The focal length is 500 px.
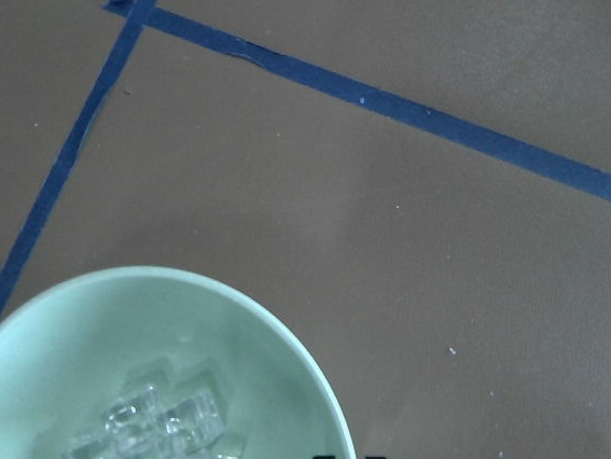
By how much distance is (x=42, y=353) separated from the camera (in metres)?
0.179

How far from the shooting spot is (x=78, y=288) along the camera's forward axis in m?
0.177

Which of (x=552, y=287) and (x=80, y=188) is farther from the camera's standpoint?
(x=80, y=188)

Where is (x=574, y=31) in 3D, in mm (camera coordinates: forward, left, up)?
(201, -110, 81)

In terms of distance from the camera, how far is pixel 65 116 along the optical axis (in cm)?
22.8

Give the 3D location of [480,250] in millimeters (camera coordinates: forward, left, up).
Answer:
(196, -69, -8)

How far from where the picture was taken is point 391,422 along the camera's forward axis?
19.3 centimetres

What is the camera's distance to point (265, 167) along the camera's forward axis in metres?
0.211

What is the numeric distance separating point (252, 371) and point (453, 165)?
0.114m

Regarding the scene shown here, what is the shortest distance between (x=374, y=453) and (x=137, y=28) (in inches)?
8.24

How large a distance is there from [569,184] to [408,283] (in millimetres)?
74

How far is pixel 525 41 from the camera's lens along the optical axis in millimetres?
203

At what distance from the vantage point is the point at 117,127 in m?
0.223

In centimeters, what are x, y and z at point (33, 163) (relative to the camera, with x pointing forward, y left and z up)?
(22.7, 12.4, 3.0)

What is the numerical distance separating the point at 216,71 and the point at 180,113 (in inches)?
0.96

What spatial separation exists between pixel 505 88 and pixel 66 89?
7.67 inches

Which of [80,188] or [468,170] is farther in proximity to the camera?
[80,188]

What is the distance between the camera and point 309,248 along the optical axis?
0.672 feet

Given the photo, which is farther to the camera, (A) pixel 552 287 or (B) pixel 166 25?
(B) pixel 166 25

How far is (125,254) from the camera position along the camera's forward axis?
215 millimetres

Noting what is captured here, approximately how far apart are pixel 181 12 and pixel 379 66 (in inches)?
3.73
